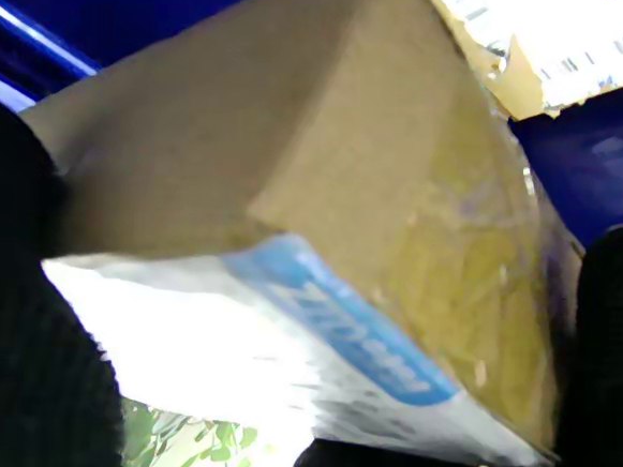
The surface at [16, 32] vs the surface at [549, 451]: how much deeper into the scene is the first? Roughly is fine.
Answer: 74 millimeters
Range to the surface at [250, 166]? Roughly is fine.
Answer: 66 millimeters
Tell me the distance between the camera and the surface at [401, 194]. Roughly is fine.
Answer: 74 millimeters
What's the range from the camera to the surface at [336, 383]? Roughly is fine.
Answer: 93 millimeters
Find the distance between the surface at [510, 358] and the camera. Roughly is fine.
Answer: 90 millimeters
